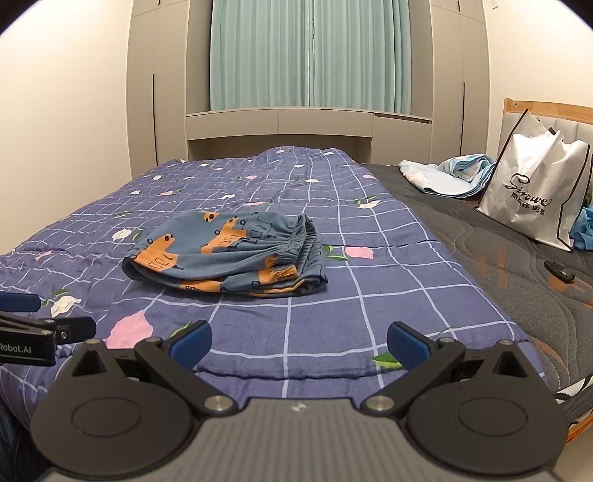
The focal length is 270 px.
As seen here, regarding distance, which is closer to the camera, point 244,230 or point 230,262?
point 230,262

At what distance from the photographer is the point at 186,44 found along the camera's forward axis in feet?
4.81

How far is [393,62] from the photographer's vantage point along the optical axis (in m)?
1.87

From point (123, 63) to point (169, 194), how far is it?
1.82m

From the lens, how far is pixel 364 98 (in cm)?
204.1

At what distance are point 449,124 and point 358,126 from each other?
737 millimetres

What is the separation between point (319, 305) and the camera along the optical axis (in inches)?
10.04

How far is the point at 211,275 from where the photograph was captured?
267 millimetres

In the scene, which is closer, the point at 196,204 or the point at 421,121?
the point at 196,204

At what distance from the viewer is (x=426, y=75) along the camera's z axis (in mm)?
1651

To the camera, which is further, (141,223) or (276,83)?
(276,83)

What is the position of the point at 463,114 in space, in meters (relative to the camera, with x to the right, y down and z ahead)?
(1.284, -1.116, 1.657)

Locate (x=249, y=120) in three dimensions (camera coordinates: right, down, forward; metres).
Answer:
(-0.351, -0.971, 1.762)

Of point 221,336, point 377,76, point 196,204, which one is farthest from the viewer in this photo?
point 377,76

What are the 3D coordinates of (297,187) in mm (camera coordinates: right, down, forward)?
(-5, -184, 707)

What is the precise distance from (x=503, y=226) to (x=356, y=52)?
210.1 cm

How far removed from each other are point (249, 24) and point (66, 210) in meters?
2.09

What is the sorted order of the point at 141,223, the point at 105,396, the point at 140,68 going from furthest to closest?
the point at 140,68, the point at 141,223, the point at 105,396

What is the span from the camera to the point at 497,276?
36.5 centimetres

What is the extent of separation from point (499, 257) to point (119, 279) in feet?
2.10

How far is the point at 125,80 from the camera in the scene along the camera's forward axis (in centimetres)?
153.3

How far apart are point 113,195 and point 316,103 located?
1874 mm

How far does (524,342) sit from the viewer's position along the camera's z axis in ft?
0.60
